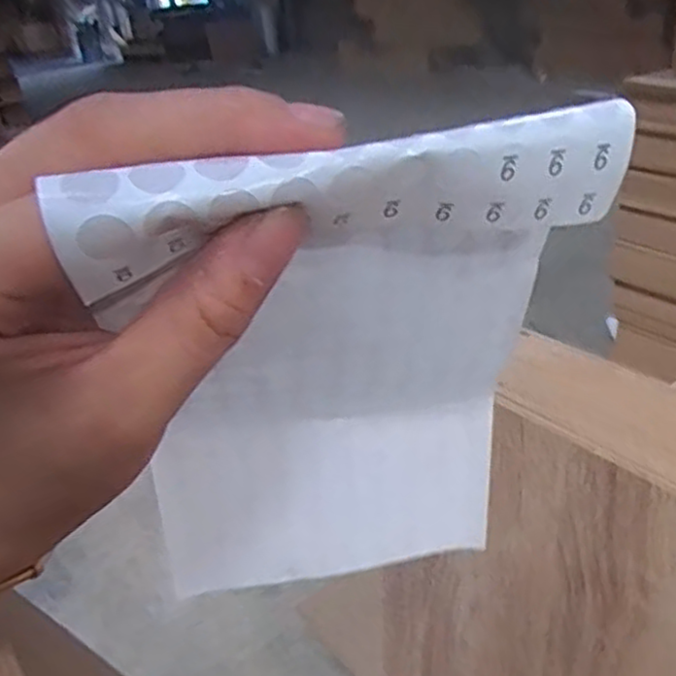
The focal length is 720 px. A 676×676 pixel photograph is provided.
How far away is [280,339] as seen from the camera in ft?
0.689

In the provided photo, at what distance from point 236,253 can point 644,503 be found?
0.211 m

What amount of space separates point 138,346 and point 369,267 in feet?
0.233

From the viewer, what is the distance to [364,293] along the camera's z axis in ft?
0.665

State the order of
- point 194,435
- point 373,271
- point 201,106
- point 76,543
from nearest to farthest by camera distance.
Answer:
point 201,106, point 373,271, point 194,435, point 76,543

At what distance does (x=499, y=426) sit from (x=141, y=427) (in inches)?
8.23

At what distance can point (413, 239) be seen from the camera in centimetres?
18.9

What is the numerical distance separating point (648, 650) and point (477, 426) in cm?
13.5

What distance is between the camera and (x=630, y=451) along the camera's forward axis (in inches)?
11.31

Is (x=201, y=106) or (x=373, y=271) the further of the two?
(x=373, y=271)

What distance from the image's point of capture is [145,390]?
0.148 metres

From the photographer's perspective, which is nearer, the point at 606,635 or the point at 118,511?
the point at 606,635

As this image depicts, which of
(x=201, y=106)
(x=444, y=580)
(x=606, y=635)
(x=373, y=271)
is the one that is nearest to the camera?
(x=201, y=106)

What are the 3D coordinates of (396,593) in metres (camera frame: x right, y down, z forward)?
(0.038, 0.163, 0.449)

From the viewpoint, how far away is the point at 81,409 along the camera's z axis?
14.7 centimetres

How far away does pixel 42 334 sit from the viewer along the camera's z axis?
5.73 inches

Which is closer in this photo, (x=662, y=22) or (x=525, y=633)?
(x=525, y=633)

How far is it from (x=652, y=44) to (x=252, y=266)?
0.967m

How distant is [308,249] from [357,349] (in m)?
0.051

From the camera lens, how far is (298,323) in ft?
0.674

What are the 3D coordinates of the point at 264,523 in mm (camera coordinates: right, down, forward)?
(-28, 71, 273)

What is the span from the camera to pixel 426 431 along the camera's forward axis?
262 mm

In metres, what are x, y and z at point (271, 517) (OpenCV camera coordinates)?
(-0.025, 0.068, 0.272)
